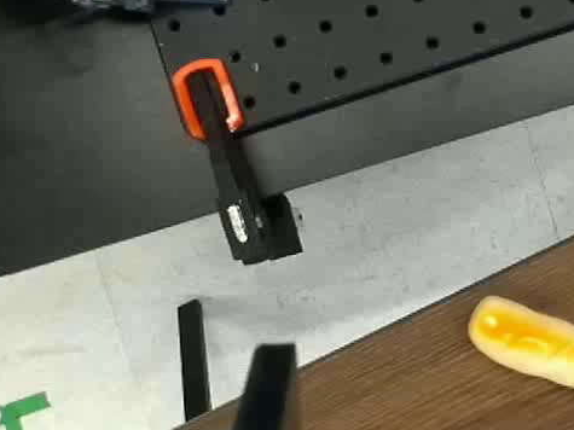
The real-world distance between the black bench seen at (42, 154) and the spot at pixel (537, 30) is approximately twenty-nine centimetres.
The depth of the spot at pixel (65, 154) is fifty-three centimetres.
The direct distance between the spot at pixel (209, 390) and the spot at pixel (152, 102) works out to seventy centimetres.
